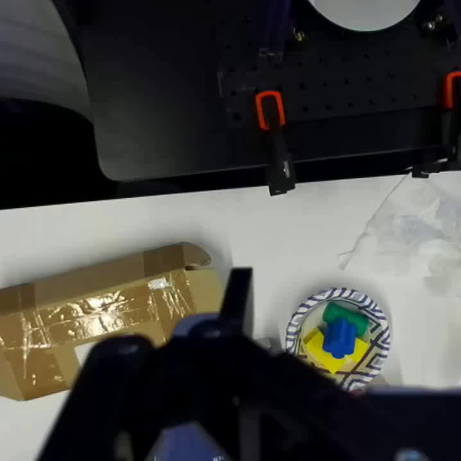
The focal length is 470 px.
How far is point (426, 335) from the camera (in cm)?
73.3
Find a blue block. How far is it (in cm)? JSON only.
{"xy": [339, 338], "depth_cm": 65.5}
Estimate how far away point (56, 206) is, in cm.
65.4
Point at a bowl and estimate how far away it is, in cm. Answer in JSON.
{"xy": [379, 333], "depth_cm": 68.8}
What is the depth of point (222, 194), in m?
0.678
